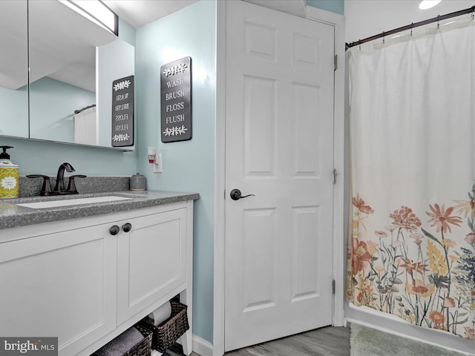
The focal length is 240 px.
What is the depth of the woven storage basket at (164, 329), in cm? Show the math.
Opposite edges: (175, 298), (161, 352)
Physical size ≈ 30.4 cm
Size in pixels = sqrt((175 - 161)^2 + (352 - 298)^2) = 56 px
Depth = focal length * physical size / size in pixels = 240 * 30.4 / 56 = 130.3 cm
